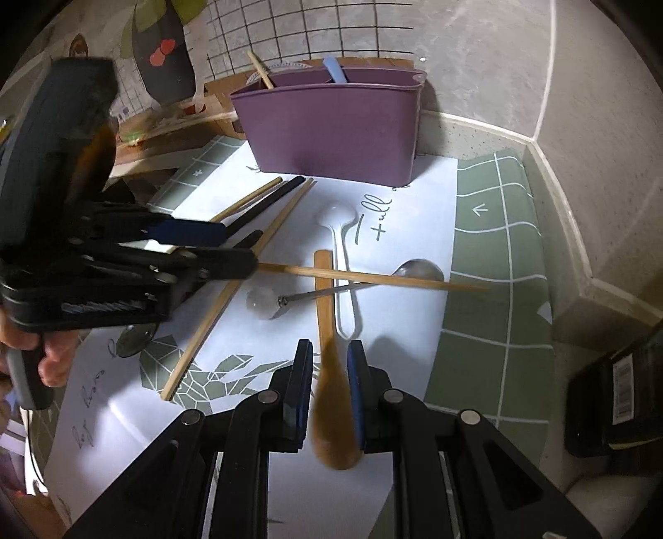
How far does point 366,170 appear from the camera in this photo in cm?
22.2

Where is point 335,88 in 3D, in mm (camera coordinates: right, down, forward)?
(4, -150, 159)

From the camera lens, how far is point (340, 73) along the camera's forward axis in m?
0.193

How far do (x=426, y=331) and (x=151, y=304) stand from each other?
0.145 metres

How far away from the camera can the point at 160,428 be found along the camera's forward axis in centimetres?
12.3

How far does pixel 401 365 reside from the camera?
0.137 meters

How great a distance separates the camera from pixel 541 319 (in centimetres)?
11.8

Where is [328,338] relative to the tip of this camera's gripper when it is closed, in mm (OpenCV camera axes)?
(-2, -3, 16)

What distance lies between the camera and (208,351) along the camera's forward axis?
15.5 centimetres

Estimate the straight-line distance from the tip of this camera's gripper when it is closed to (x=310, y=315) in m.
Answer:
0.039

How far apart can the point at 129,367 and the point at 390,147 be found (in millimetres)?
287

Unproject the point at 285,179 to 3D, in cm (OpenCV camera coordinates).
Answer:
(-4.8, -10.8, 25.6)

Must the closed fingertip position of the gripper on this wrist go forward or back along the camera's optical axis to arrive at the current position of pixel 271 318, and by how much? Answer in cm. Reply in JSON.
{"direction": "forward", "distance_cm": 3.4}

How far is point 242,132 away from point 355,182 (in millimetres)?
216

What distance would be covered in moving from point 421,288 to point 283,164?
19.2 cm

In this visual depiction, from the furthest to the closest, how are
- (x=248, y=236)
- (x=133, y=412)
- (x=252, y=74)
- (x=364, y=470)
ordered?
(x=252, y=74) → (x=248, y=236) → (x=133, y=412) → (x=364, y=470)

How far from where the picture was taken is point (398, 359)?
0.140 m

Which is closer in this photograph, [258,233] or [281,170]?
[258,233]

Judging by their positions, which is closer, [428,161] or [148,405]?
[148,405]

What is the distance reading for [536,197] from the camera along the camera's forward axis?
161 mm

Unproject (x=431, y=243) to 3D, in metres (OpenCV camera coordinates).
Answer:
(0.078, -0.029, 0.185)

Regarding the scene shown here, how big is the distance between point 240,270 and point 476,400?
0.157 metres

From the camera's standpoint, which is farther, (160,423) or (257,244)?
(257,244)

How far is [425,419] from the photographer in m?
0.062

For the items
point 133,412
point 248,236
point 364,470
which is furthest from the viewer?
point 248,236

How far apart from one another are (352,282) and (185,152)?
0.416 metres

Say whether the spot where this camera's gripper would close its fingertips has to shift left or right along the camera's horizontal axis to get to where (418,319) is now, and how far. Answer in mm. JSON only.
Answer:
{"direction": "right", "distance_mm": 54}
